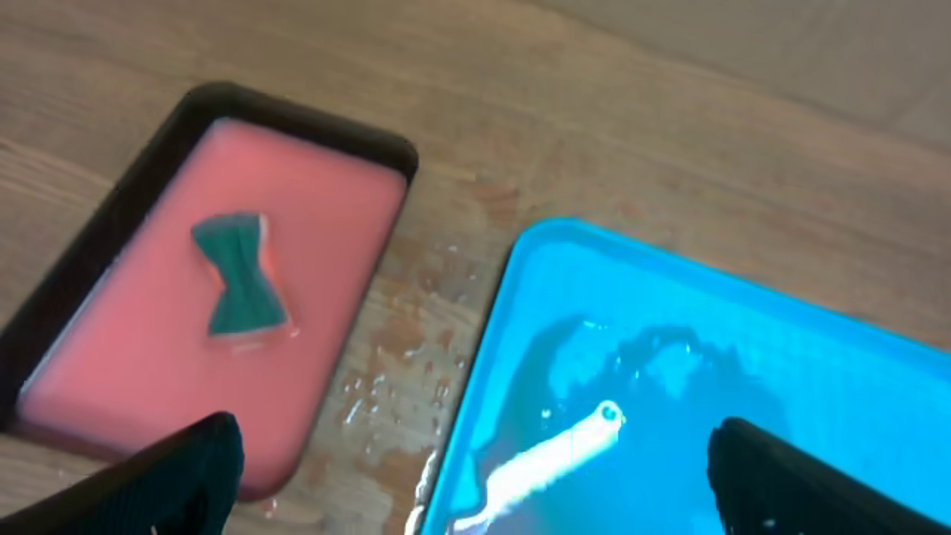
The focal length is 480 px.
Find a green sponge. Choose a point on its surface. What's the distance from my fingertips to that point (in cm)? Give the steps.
Where the fingertips would meet: pixel (471, 439), depth ≈ 9.5 cm
Green sponge: pixel (239, 275), depth ≈ 33.2 cm
Forward = object depth - fingertip depth = 33.2 - 9.5 = 23.7 cm
Right of the fingertips ≈ -16.2 cm
Down from the fingertips ≈ -2.9 cm
Straight-line distance = sqrt(forward^2 + right^2 + down^2) = sqrt(23.7^2 + (-16.2)^2 + (-2.9)^2) = 28.9 cm
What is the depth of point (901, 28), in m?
0.447
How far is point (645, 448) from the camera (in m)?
0.339
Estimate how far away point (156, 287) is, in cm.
33.1
